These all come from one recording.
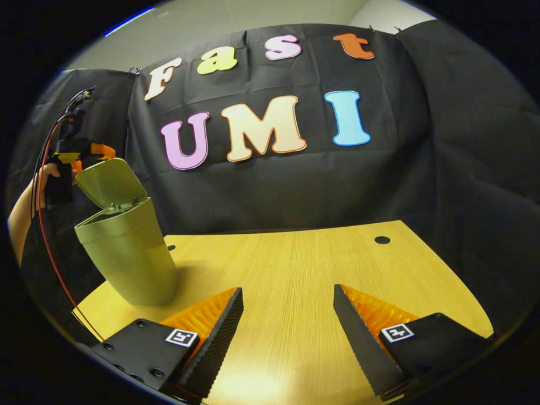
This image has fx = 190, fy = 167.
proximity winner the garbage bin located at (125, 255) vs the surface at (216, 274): The garbage bin located at (125, 255).
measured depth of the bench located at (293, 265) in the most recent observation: 532 millimeters.
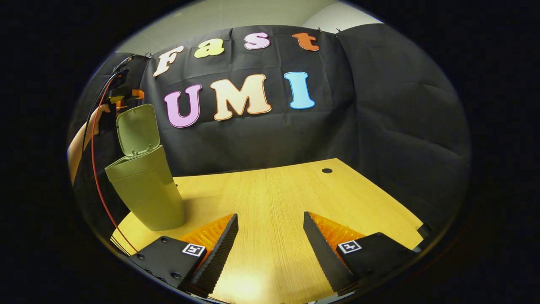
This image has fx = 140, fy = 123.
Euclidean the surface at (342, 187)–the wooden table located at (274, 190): 293 millimeters.
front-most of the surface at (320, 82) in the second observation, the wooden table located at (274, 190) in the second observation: The wooden table located at (274, 190) in the second observation.
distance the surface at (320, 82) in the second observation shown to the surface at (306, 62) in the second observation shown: 190 millimeters.
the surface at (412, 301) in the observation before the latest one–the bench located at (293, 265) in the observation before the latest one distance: 351 millimeters.
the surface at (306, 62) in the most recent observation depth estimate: 657 millimeters.
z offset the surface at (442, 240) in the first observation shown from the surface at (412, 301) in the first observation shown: 383 millimeters.
